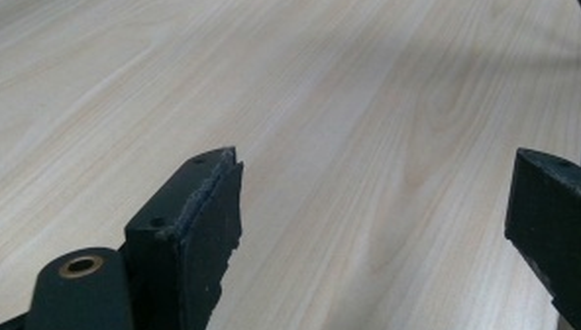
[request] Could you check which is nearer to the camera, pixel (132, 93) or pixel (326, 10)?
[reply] pixel (132, 93)
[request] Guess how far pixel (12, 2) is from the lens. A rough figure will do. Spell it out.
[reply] twenty-seven centimetres
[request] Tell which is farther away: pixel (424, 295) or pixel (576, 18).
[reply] pixel (576, 18)
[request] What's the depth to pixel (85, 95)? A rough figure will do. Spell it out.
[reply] twenty-two centimetres
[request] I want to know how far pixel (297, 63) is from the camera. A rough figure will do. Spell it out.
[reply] twenty-three centimetres
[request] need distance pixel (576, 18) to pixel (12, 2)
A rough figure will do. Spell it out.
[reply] thirty-five centimetres
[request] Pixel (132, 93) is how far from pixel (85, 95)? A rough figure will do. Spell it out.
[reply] two centimetres
